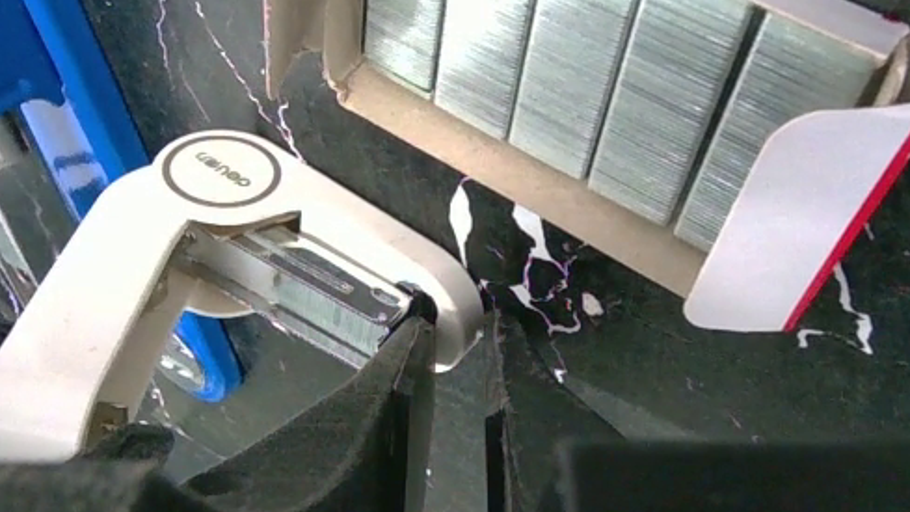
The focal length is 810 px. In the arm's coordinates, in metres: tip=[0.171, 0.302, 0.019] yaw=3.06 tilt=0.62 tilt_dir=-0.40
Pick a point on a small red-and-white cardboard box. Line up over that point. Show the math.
Small red-and-white cardboard box: at (832, 161)
Where the gripper would land: (474, 309)
Error right in the image ≈ 0.055 m
Error up in the image ≈ 0.065 m
Image right, in the arm's axes = (cos(yaw), sin(yaw)) = (cos(3.06), sin(3.06)) = (-0.997, 0.082)
Image up, in the arm's axes = (-sin(yaw), cos(yaw)) = (-0.082, -0.997)
Move = error right × image right + error up × image up = 0.055 × (-0.997, 0.082) + 0.065 × (-0.082, -0.997) = (-0.060, -0.060) m
Target = tip + move = (0.171, 0.302) + (-0.060, -0.060) = (0.111, 0.242) m
Distance to move = √((-0.060)² + (-0.060)²) = 0.085 m
Lined up to begin with (within 0.02 m)? 0.085 ≥ 0.02, so no
